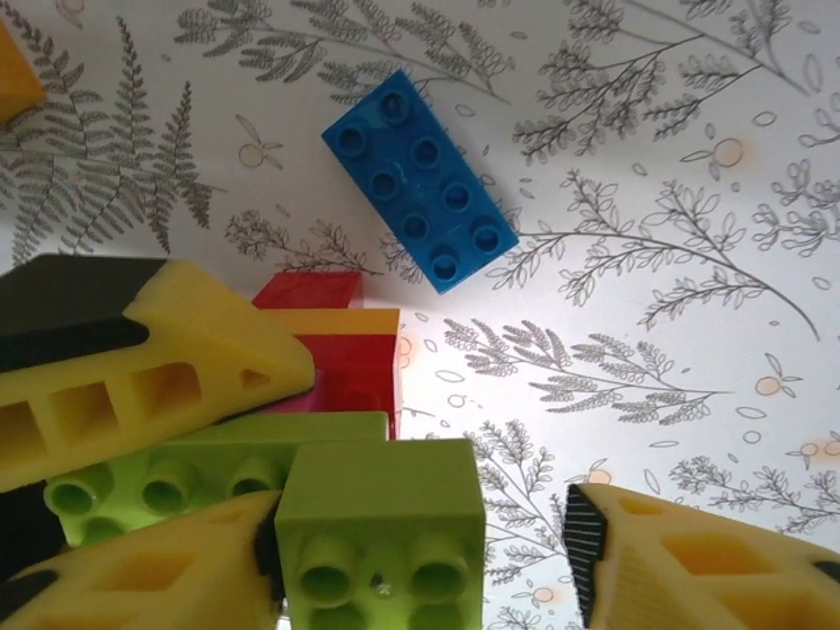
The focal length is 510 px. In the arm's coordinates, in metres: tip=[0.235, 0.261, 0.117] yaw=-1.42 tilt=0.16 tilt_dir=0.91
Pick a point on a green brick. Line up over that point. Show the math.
Green brick: pixel (381, 525)
Where the gripper would land: (430, 509)
Offset right in the picture ≈ -0.005 m
Offset up in the picture ≈ 0.011 m, after correcting for the viewing angle (in raw pixels, the point is below the landing spot)
Picture right, in the arm's axes = (cos(yaw), sin(yaw)) = (cos(-1.42), sin(-1.42)) = (0.150, -0.989)
Picture up, in the arm's axes = (-sin(yaw), cos(yaw)) = (0.989, 0.150)
Move = offset right × picture right + offset up × picture up = -0.005 × (0.150, -0.989) + 0.011 × (0.989, 0.150) = (0.010, 0.007) m
Goal = tip + move = (0.235, 0.261) + (0.010, 0.007) = (0.245, 0.268) m
Length of the move = √(0.010² + 0.007²) = 0.012 m
Lined up to begin with (within 0.02 m)? 0.012 < 0.02, so yes
